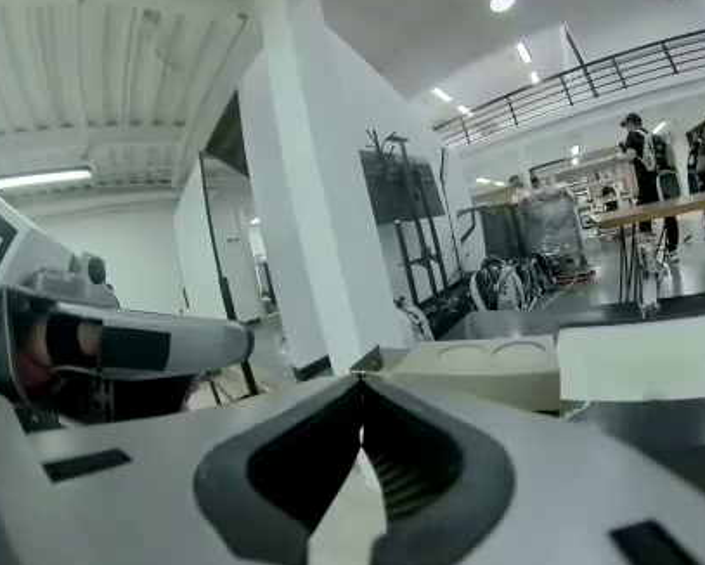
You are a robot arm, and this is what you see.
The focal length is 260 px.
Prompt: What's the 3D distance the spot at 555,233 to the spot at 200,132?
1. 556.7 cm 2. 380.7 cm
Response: 2.

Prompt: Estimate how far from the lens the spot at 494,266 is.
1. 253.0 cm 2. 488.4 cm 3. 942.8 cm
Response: 1.

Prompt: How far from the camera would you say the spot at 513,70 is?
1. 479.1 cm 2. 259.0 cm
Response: 1.

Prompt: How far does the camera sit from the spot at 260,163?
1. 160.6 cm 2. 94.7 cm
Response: 1.

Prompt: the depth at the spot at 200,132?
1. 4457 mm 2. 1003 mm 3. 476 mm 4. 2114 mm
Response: 4.

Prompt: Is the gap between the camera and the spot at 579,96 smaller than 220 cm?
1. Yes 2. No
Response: 2.

